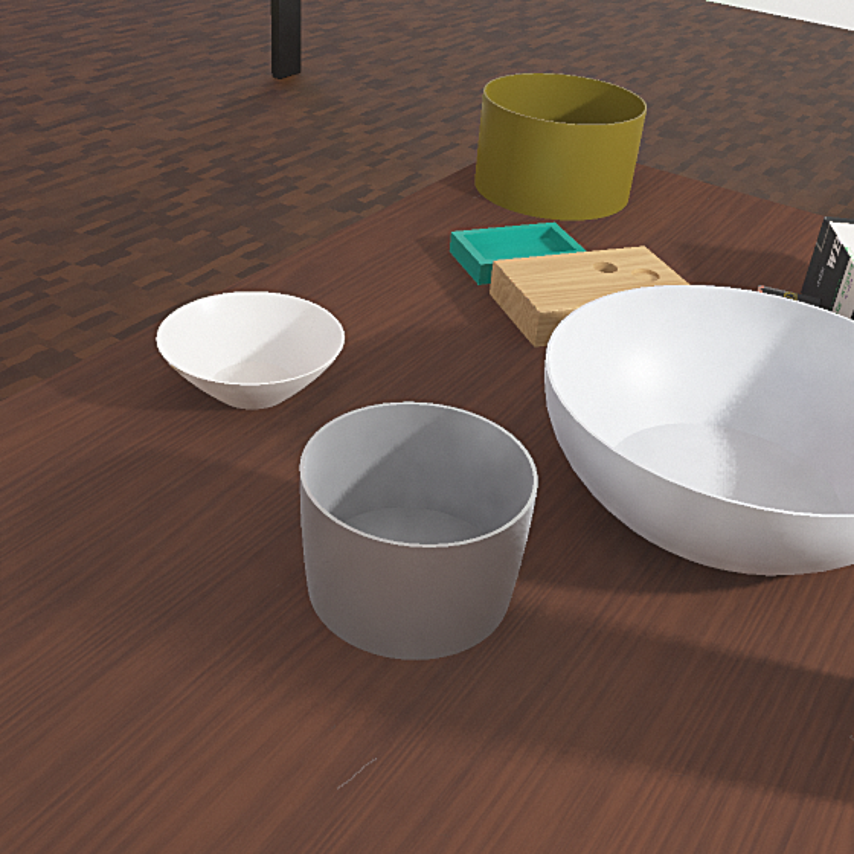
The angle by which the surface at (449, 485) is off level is 86°.
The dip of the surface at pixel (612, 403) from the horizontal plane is 47°.
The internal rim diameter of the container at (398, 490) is 105 millimeters.
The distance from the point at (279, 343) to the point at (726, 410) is 288 millimeters.
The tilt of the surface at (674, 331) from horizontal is 68°.
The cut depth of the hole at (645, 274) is 3 millimeters.
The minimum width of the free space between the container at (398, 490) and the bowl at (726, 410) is 33 millimeters.
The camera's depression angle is 35°.
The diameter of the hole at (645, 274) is 21 millimeters.
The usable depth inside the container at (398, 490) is 64 millimeters.
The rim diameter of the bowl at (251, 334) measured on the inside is 110 millimeters.
